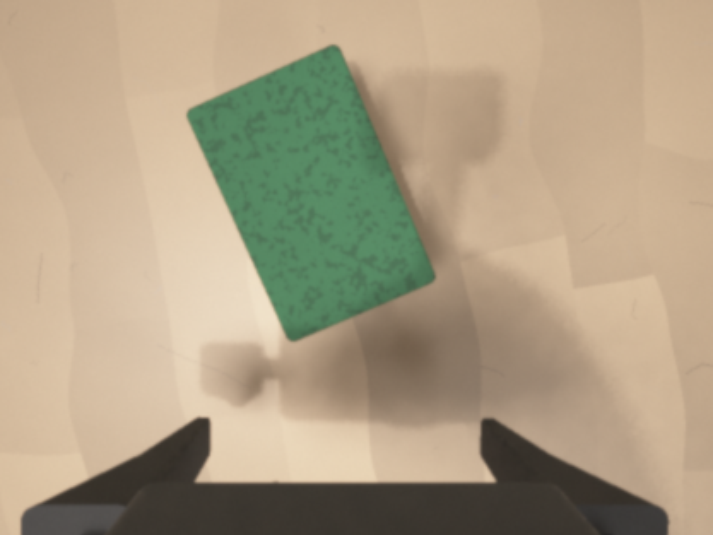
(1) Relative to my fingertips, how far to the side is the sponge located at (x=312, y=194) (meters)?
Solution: Left: 0.012 m
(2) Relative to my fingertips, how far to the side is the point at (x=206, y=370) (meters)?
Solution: Left: 0.061 m
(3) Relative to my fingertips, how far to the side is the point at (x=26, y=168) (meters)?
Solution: Left: 0.135 m
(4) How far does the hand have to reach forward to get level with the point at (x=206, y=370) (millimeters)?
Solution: ~33 mm
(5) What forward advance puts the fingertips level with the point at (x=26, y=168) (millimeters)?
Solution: ~35 mm
